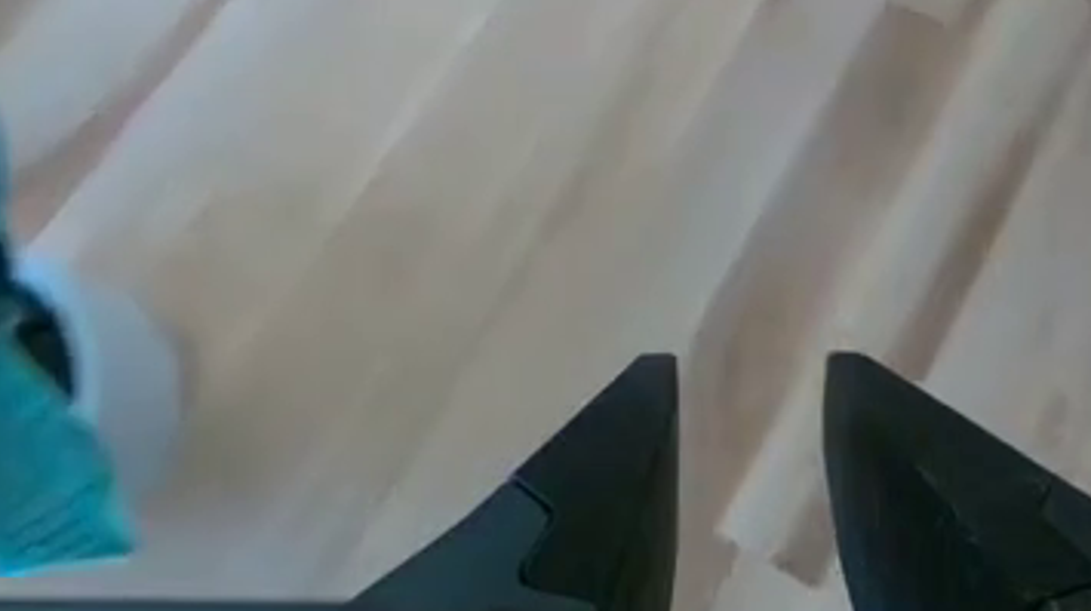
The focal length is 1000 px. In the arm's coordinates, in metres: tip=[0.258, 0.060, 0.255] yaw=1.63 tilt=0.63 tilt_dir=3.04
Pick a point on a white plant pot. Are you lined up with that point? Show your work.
White plant pot: at (127, 400)
Spot straight below the gripper: (620, 478)
Gap right in the picture ≈ -0.157 m
Gap up in the picture ≈ 0.022 m
Picture right, in the arm's axes = (cos(yaw), sin(yaw)) = (cos(1.63), sin(1.63)) = (-0.059, 0.998)
Picture up, in the arm's axes = (-sin(yaw), cos(yaw)) = (-0.998, -0.059)
Move = gap right × picture right + gap up × picture up = -0.157 × (-0.059, 0.998) + 0.022 × (-0.998, -0.059) = (-0.013, -0.158) m
Goal = tip + move = (0.258, 0.060) + (-0.013, -0.158) = (0.245, -0.098) m
Length of the move = √((-0.013)² + (-0.158)²) = 0.159 m
Lined up (within 0.02 m)? 0.159 ≥ 0.02, so no
